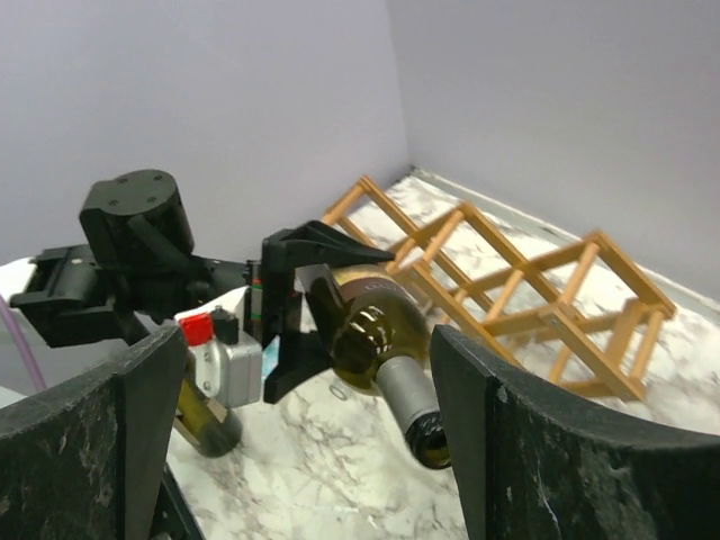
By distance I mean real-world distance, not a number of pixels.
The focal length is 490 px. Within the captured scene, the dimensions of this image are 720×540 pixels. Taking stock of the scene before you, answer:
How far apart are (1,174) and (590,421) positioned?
2.526 feet

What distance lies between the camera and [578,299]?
2.526 feet

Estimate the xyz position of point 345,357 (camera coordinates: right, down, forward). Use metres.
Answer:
(-0.010, 0.057, 0.319)

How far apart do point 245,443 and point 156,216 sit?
1.491 feet

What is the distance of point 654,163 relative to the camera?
0.682 metres

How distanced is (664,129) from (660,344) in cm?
28.6

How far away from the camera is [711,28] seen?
546 millimetres

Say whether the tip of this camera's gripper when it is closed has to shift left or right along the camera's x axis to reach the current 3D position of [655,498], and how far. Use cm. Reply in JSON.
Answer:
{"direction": "right", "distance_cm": 4.7}

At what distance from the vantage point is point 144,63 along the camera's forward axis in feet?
2.226

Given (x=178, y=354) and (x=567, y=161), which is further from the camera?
(x=567, y=161)

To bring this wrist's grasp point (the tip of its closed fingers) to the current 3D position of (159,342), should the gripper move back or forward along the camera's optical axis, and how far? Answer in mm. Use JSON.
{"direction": "back", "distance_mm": 27}

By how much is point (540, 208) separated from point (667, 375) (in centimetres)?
34.9

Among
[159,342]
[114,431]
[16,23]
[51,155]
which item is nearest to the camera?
[114,431]

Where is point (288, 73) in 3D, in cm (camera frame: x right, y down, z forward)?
(-12.4, -33.8, 83.3)

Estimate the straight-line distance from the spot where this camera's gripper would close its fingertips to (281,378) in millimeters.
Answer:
230

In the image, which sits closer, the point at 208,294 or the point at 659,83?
the point at 208,294

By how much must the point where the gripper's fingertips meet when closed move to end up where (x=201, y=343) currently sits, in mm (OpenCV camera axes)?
(-81, 25, 142)

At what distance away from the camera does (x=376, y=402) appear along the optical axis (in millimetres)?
703

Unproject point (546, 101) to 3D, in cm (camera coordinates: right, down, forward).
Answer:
(27.9, -25.4, 75.6)

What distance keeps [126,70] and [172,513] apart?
61.5 centimetres

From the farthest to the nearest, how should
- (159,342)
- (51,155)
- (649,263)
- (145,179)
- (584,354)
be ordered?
1. (649,263)
2. (51,155)
3. (584,354)
4. (145,179)
5. (159,342)

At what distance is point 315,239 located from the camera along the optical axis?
0.402 metres

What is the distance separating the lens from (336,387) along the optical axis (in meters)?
0.727

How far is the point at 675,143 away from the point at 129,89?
740mm

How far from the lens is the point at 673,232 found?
71.7 centimetres

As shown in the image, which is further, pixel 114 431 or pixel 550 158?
pixel 550 158

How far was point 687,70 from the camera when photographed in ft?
1.924
